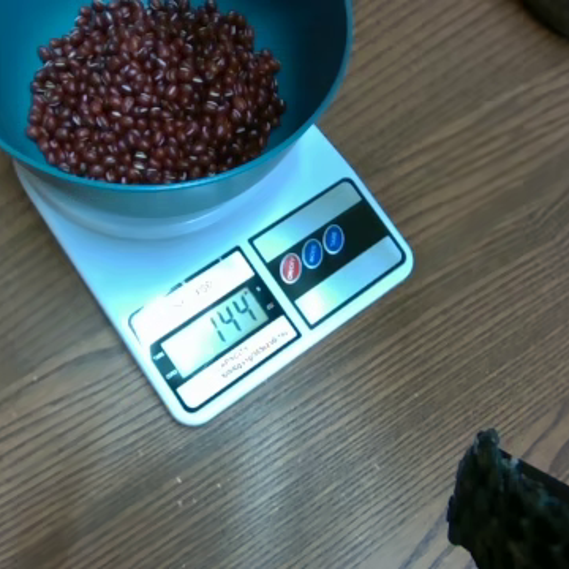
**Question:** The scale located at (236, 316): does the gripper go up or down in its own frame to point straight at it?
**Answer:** Down.

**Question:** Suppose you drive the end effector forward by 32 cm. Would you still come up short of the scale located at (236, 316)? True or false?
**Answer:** False.

